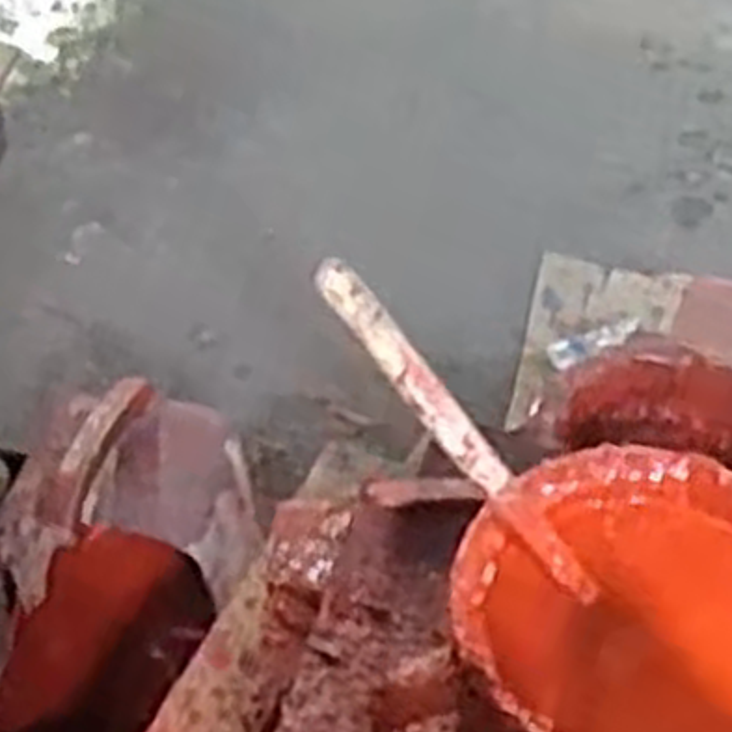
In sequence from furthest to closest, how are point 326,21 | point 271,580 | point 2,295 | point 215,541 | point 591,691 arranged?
1. point 326,21
2. point 2,295
3. point 215,541
4. point 271,580
5. point 591,691

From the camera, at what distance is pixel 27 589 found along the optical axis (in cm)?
91.8

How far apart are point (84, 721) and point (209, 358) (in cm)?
43.8

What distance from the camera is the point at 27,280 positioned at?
1536 mm

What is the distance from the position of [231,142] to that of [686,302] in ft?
1.955

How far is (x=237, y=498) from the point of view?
0.878 metres

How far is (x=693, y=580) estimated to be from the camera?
0.577 meters

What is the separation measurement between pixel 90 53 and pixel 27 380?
3.123 feet

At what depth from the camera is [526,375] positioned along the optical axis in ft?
4.236

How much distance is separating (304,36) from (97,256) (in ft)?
1.539

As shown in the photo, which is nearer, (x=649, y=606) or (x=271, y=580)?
(x=649, y=606)

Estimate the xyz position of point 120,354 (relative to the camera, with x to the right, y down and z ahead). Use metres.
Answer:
(-0.239, -0.011, 1.390)

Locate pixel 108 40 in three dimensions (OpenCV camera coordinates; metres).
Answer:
(-0.388, -0.491, 2.128)

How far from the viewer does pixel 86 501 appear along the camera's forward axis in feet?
2.662

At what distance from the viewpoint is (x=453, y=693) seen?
53.8 centimetres

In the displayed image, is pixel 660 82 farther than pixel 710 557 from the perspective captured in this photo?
Yes

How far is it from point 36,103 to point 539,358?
102.4 centimetres

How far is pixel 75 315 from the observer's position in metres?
1.461

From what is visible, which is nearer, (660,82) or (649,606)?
(649,606)

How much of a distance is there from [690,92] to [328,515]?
1.021 m

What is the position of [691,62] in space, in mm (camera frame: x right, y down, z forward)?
(385, -359, 1684)

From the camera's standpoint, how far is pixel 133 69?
2026 mm

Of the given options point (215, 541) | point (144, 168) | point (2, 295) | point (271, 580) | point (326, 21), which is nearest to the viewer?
point (271, 580)
